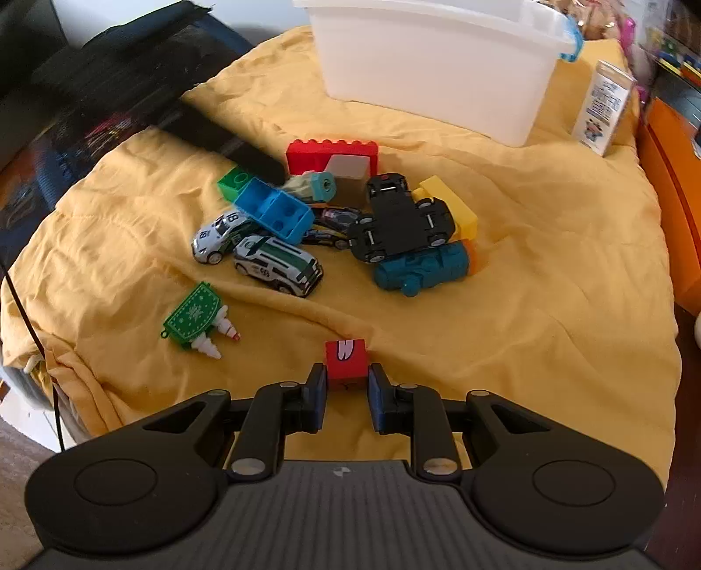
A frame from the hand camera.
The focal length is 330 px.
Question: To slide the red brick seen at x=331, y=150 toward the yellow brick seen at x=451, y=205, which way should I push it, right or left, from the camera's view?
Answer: Right.

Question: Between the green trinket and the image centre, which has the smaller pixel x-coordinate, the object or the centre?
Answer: The object.

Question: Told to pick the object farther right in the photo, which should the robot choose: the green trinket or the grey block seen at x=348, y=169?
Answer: The grey block.

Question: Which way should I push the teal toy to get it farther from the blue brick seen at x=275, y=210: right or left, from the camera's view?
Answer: Right.

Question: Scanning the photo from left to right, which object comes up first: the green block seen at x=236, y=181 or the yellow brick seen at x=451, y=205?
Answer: The green block.

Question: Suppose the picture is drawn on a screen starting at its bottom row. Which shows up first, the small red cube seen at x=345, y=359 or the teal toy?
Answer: The small red cube.

